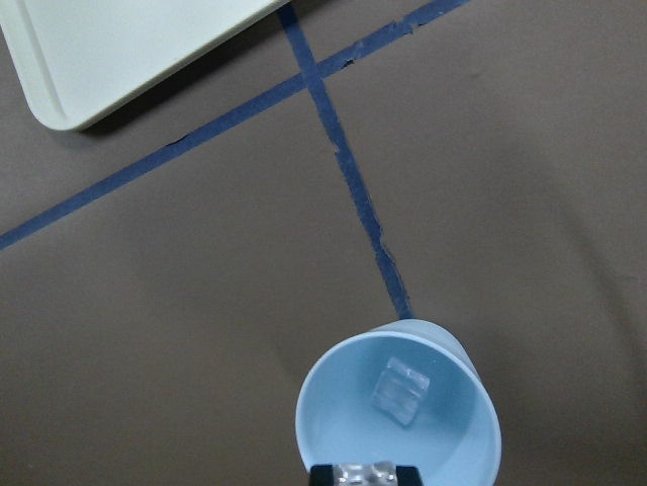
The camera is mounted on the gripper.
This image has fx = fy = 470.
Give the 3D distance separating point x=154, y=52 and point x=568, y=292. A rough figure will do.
11 inches
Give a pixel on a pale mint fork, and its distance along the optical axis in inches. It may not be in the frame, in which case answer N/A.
N/A
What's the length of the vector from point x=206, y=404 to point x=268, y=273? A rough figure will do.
4 inches
